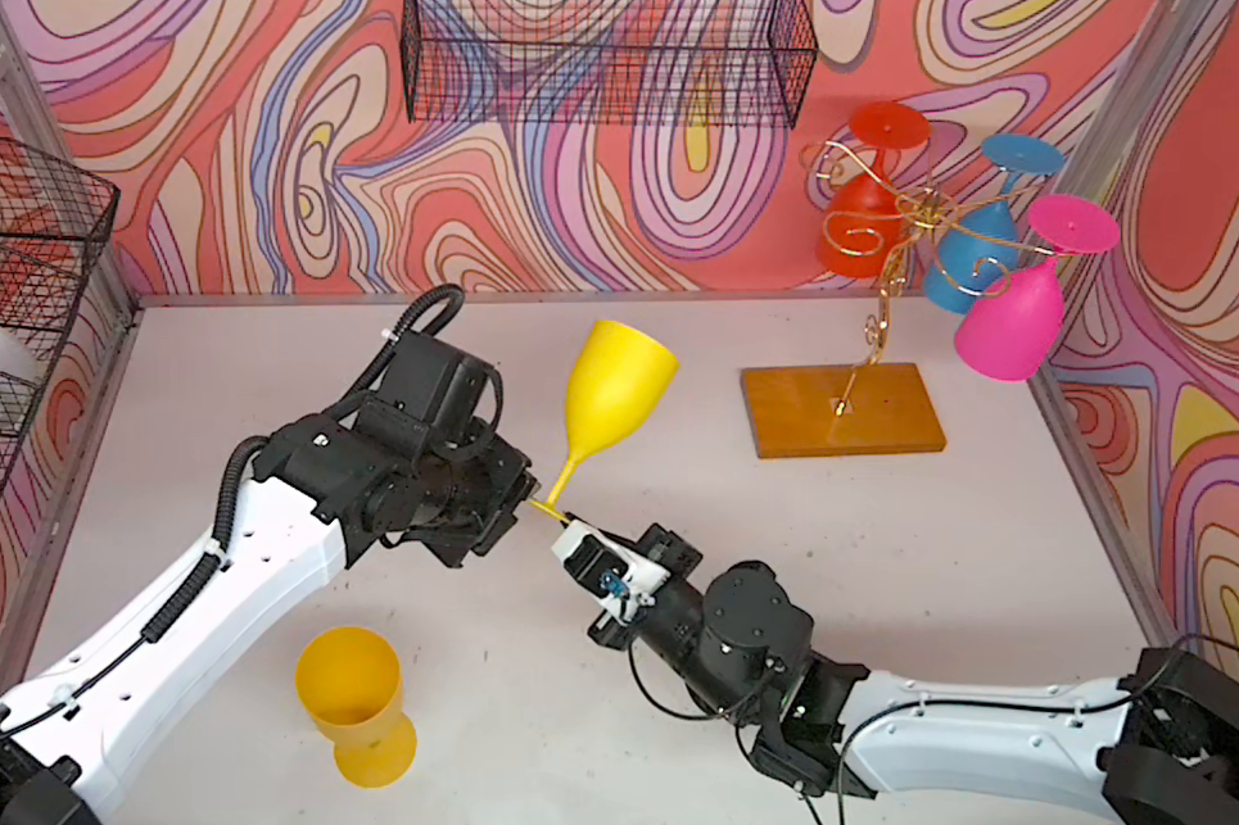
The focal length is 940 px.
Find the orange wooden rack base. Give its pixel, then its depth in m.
(850, 408), 1.106 m
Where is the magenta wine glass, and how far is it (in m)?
(991, 340), 0.935 m
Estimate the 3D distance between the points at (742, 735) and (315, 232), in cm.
82.5
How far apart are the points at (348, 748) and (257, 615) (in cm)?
41.9
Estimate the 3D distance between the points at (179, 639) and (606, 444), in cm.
42.3
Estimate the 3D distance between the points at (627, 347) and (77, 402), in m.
0.750
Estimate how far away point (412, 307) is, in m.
0.618
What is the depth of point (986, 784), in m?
0.545
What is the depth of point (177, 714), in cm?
47.1
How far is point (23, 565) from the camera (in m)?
1.034
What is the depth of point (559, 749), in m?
0.863
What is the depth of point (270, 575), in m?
0.491
